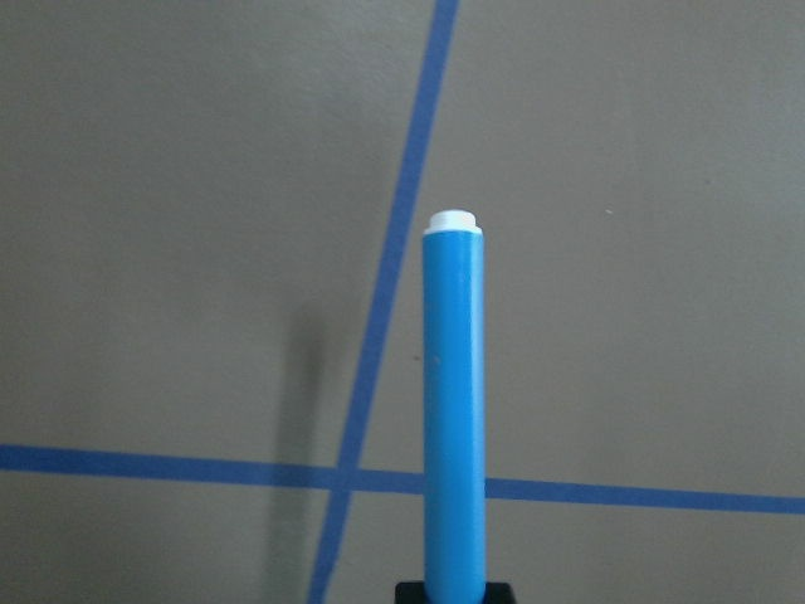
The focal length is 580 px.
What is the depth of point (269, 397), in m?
0.24
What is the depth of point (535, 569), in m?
0.29
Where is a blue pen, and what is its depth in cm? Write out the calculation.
Pixel: (454, 239)
Opposite edges: (424, 407), (482, 406)
Size in pixels = sqrt((482 - 424)^2 + (407 - 406)^2) = 58 px
Actual size: about 1.4 cm
Depth = focal length * actual size / size in pixels = 580 * 1.4 / 58 = 14.0 cm
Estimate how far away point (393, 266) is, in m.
0.25
